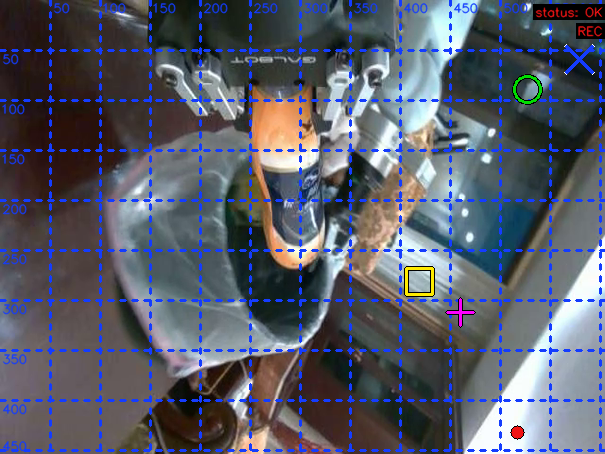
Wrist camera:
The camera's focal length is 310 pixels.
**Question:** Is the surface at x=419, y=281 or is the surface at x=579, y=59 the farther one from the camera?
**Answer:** surface at x=419, y=281

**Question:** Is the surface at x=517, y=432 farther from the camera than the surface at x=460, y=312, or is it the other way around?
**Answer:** surface at x=460, y=312

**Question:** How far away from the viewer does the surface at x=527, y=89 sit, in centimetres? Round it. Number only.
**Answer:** 277

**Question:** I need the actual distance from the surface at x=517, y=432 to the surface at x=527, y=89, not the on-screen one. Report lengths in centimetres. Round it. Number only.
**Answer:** 224

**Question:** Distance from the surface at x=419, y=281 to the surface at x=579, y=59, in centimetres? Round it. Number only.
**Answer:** 204

